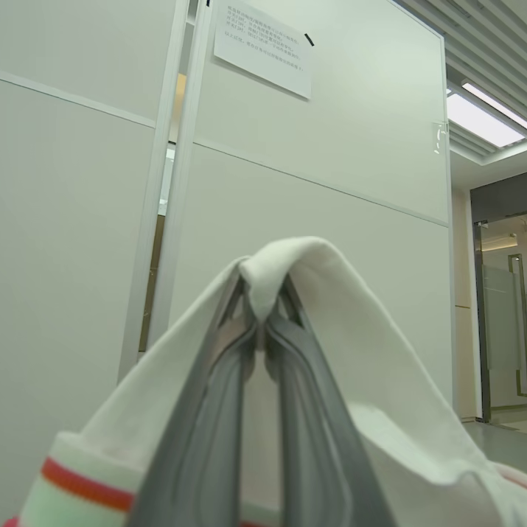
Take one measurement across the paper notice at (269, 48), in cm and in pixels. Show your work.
Physical size ≈ 29.0 cm
Opposite edges: (214, 22), (310, 68)
Apparent size = sqrt((310 - 214)^2 + (68 - 22)^2) = 106 px
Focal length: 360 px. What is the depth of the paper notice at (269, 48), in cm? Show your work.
Depth = focal length * physical size / apparent size = 360 * 29.0 / 106 = 98.5 cm
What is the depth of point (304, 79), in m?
0.98
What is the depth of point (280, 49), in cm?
94.6
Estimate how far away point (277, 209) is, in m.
0.89
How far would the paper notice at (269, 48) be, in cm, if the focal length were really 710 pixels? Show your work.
Depth = focal length * physical size / apparent size = 710 * 29.0 / 106 = 194.2 cm
